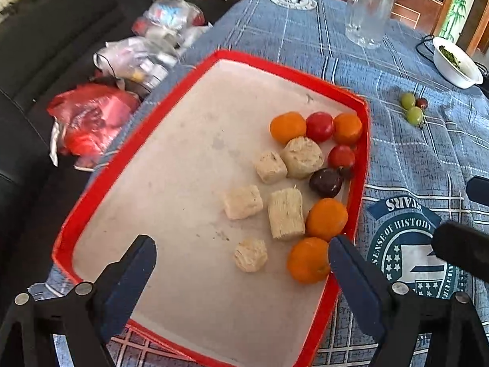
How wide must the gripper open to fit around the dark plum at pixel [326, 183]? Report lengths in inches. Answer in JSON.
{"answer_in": 1}
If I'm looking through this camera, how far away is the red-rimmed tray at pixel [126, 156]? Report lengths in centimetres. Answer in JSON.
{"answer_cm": 21}
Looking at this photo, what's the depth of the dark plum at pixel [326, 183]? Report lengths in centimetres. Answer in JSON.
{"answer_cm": 20}
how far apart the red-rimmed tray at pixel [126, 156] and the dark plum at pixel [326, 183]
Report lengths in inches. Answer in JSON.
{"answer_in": 7}
